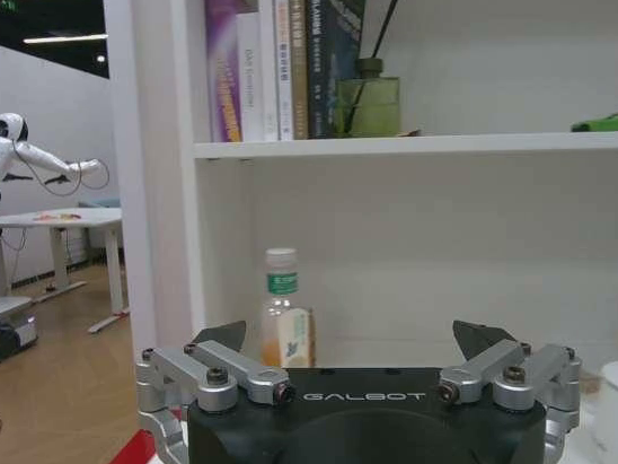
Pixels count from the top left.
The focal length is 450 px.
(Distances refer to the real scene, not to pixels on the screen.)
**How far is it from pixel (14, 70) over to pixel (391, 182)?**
476.4cm

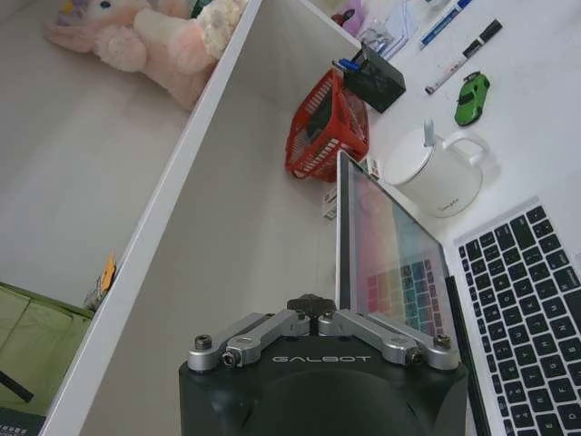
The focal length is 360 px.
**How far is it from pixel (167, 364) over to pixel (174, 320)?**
6.0cm

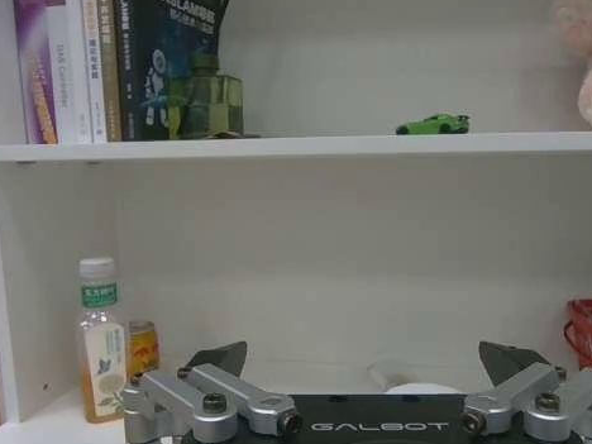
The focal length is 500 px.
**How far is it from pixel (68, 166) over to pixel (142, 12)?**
25.3cm

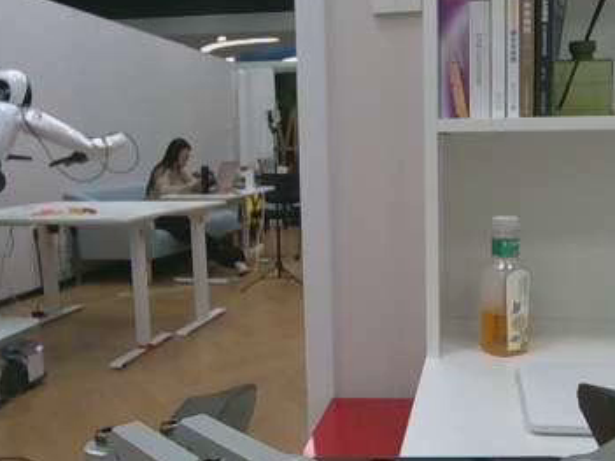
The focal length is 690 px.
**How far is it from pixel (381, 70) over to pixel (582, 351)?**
58.4cm

